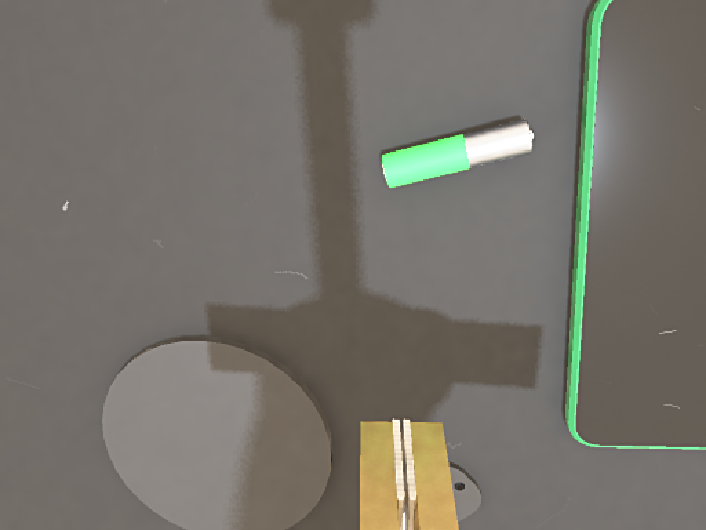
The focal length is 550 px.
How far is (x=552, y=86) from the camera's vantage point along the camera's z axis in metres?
0.163

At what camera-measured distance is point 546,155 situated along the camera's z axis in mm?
170

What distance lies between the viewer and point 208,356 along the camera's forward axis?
0.206m

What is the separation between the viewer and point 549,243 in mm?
179

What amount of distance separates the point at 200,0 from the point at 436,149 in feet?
0.281

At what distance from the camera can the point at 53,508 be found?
0.819 ft

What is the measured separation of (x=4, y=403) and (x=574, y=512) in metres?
0.237

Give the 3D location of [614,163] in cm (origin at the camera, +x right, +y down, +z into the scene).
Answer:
(7.6, -3.0, 16.0)

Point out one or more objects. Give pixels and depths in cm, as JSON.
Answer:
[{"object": "battery", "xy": [458, 152], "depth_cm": 16.3}, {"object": "coaster", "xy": [217, 435], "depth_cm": 21.8}, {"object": "phone", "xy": [640, 231], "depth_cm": 16.6}]

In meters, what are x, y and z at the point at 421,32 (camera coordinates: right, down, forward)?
(0.020, -0.069, 0.163)

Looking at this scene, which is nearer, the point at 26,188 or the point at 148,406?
the point at 26,188

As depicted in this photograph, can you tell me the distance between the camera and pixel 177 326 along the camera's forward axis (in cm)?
20.8

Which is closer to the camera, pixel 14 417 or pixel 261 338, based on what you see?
pixel 261 338

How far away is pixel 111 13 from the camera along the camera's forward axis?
17.3 cm

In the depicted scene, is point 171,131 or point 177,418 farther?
point 177,418

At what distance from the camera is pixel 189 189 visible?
18.9cm

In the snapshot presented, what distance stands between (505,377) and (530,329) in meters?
0.021

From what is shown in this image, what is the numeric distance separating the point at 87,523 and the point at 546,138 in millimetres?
252
